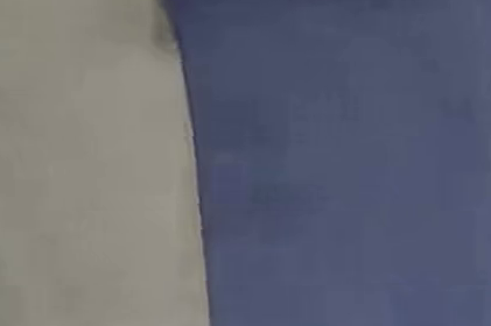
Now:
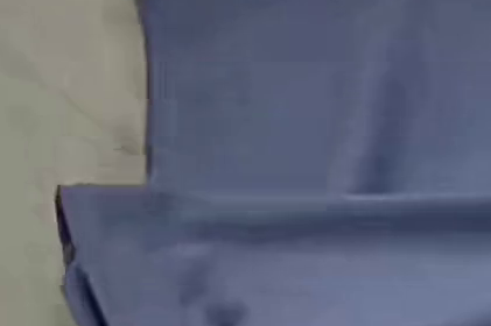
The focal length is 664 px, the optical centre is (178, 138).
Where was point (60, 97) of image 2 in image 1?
out of view
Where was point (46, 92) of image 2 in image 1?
out of view
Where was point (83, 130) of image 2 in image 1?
out of view
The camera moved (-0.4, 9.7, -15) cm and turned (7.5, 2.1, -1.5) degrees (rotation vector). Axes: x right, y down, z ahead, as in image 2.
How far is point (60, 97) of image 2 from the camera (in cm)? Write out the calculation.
Match in image 1: out of view, so can't triangulate
Depth by eye ≈ 32.9 cm
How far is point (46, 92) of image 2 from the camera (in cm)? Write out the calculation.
Match in image 1: out of view, so can't triangulate
Depth by eye ≈ 33.3 cm
